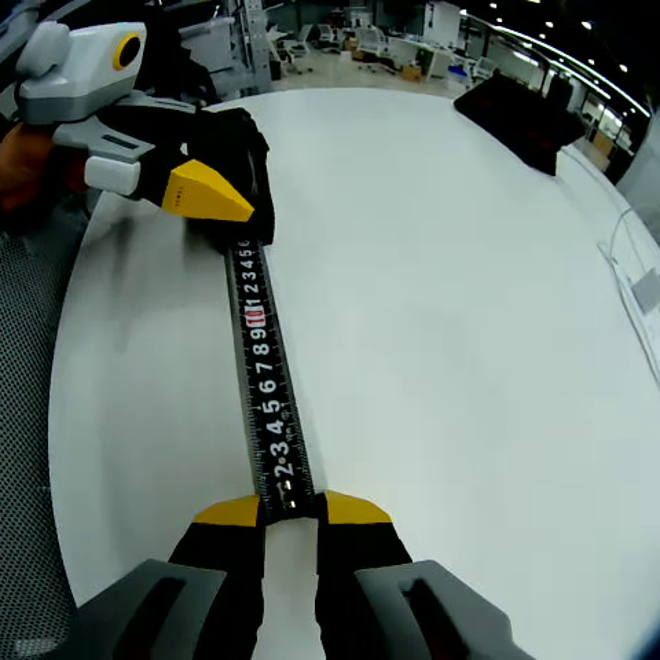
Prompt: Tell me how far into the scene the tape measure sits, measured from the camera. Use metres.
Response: 0.105 metres

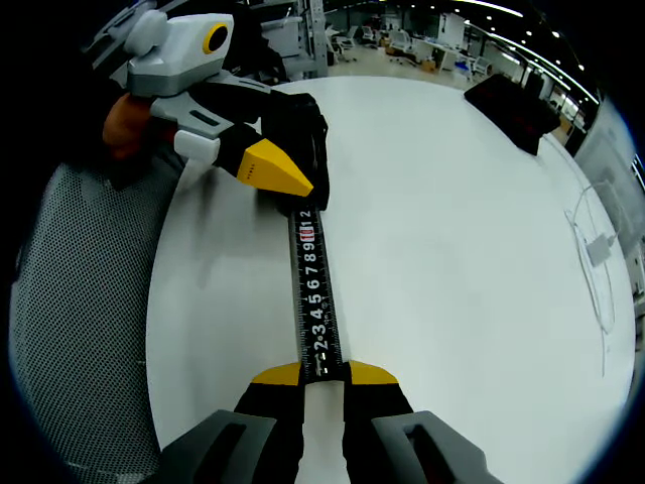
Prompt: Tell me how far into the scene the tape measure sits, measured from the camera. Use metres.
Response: 0.104 metres

